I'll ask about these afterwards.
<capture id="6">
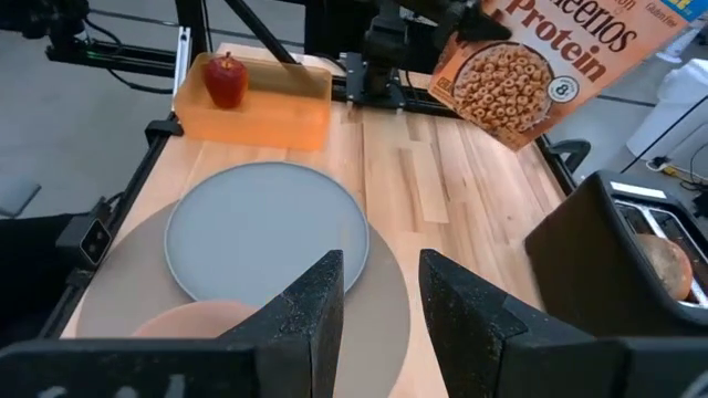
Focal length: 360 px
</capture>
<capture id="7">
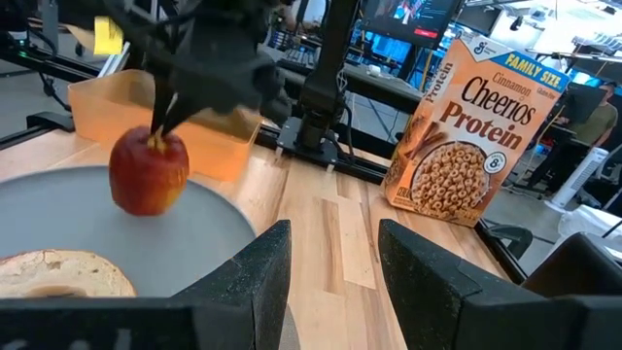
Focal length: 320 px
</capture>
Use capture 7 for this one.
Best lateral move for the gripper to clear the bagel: right.
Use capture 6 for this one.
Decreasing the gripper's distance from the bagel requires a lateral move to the right.
